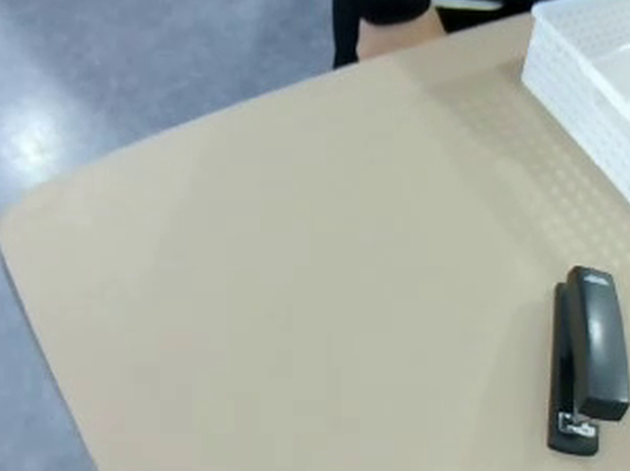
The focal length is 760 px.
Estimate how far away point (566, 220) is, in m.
0.540
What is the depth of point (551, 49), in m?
0.537
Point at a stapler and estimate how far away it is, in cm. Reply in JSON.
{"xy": [591, 359], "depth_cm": 42.7}
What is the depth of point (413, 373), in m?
0.468
